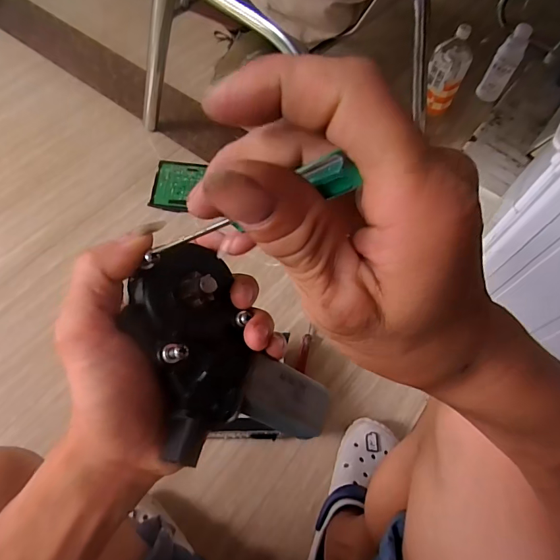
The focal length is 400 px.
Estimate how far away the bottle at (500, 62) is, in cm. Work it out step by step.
Edges: (527, 23), (481, 100)
True span ≈ 21.8 cm
Span in the image = √((527 - 481)² + (100 - 23)²) = 90 px
Depth = focal length × true span / span in the image = 400 × 21.8 / 90 = 96.9 cm
